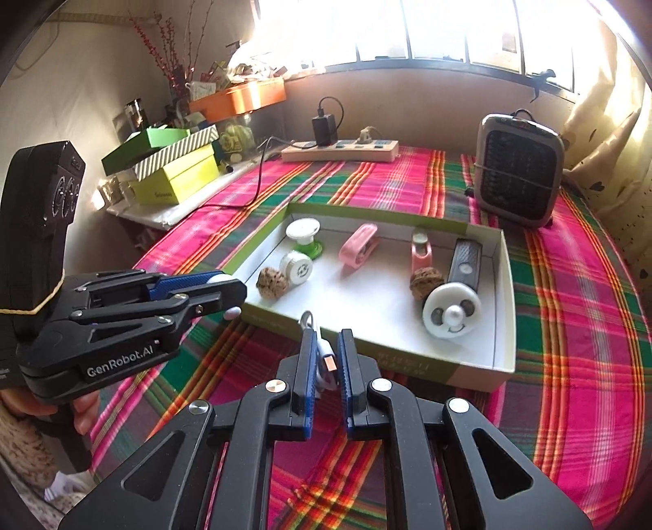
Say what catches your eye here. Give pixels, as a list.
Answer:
- bundled white cable (328,363)

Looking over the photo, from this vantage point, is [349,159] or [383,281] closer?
[383,281]

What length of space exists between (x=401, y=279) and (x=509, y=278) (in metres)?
0.097

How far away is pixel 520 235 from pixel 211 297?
0.327 meters

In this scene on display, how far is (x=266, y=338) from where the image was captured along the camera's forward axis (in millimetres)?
200

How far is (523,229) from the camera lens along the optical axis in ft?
0.791

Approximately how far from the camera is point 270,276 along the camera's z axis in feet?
0.680

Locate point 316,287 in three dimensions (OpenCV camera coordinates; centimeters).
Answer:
(-0.7, 1.3, 22.9)

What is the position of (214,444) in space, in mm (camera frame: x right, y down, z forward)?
(-35, 54, 60)

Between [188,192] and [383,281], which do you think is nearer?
[383,281]

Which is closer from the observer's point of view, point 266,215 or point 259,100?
point 266,215

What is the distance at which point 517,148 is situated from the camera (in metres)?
0.194

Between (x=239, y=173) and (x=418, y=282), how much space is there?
1.710 ft

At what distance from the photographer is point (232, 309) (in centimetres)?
16.4

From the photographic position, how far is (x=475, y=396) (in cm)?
13.3

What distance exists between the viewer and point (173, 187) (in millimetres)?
452

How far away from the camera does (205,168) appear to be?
0.518 m

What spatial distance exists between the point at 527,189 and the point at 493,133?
0.076 m
